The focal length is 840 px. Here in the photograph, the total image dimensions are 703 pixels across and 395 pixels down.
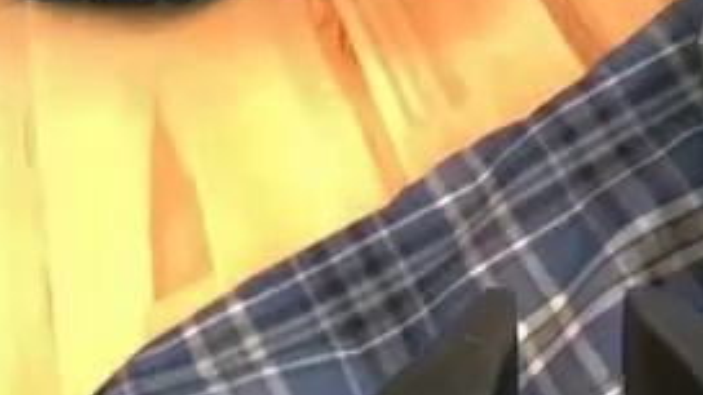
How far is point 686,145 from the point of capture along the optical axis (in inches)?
11.88

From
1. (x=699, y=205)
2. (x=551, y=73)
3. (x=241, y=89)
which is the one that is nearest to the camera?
(x=699, y=205)

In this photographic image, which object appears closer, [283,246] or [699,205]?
[699,205]

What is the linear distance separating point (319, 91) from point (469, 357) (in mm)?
331

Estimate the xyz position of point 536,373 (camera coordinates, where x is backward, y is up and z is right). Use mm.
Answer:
(-291, -62, 66)

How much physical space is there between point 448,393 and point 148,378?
264 millimetres

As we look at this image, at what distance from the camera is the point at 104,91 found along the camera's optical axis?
0.472 metres

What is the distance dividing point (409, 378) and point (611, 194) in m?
0.248

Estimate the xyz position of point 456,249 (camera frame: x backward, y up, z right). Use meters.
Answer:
(-0.328, -0.020, 0.042)

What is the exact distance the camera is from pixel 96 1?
50.4 cm

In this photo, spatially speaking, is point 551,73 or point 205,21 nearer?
point 551,73

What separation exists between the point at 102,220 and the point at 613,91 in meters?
0.252

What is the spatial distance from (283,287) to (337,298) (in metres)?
0.022

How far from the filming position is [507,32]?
0.372 meters

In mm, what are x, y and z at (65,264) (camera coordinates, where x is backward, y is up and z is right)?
(-426, -31, -132)

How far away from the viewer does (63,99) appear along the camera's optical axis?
0.484 metres

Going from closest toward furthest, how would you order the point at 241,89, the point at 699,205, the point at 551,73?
the point at 699,205 < the point at 551,73 < the point at 241,89

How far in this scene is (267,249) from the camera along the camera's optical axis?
377 mm

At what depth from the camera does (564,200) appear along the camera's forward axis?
316 millimetres

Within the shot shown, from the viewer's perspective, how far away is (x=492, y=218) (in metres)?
0.326

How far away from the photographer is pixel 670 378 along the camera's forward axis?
80 millimetres

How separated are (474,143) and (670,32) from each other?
0.092 meters

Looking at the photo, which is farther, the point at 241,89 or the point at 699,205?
the point at 241,89
